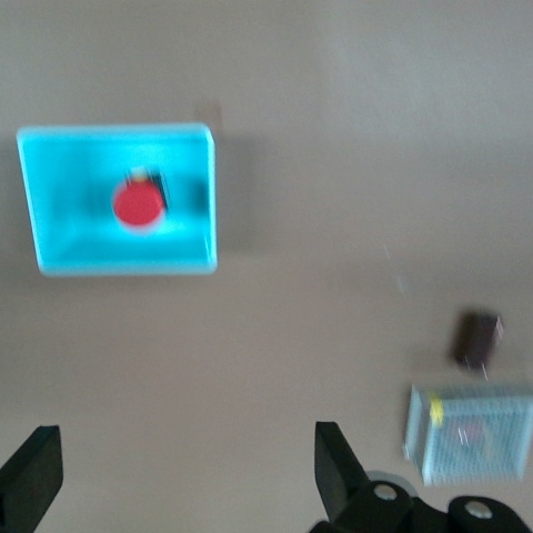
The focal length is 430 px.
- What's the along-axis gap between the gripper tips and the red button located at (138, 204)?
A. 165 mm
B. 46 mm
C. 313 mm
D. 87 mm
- A
